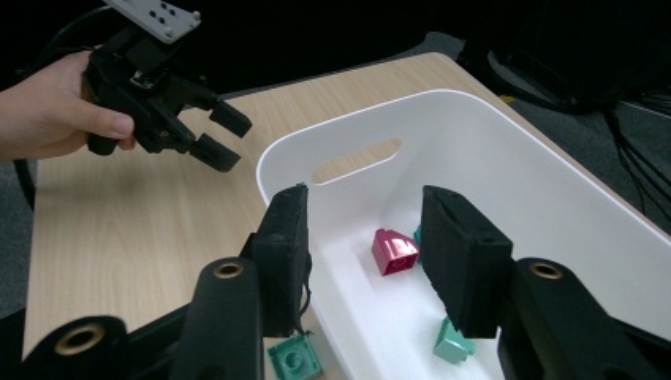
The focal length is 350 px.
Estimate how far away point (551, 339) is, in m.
0.052
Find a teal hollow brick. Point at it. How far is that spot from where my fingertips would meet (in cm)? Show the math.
Where the fingertips would meet: at (361, 209), depth ≈ 11.2 cm
Teal hollow brick: at (453, 349), depth ≈ 25.5 cm
Ahead = object depth - fingertip depth = 25.5 - 11.2 = 14.3 cm
Right of the fingertips ≈ 8.0 cm
Down from the fingertips ≈ 11.3 cm
Total distance = √(ahead² + right² + down²) = √(14.3² + 8.0² + 11.3²) = 19.9 cm
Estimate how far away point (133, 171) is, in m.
0.389
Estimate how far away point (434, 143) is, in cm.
29.6
